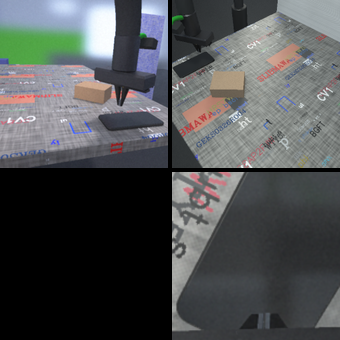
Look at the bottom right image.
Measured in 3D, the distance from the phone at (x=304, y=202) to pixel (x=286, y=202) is 1.0 centimeters.
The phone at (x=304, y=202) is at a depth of 17.5 centimeters.
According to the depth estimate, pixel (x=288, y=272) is 18.6 centimeters from the camera.
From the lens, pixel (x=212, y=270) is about 18.8 centimeters away.
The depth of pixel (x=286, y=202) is 17.6 centimeters.
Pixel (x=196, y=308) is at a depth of 19.5 centimeters.
